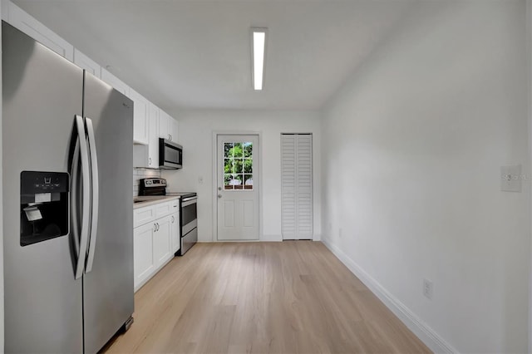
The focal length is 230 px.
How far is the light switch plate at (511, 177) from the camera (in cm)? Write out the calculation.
Edges: (511, 165), (511, 192)
Actual size ~ 12.6 cm
Size in the image = 192 - 165 = 27 px
Depth = focal length * actual size / size in the image = 230 * 12.6 / 27 = 107.3 cm
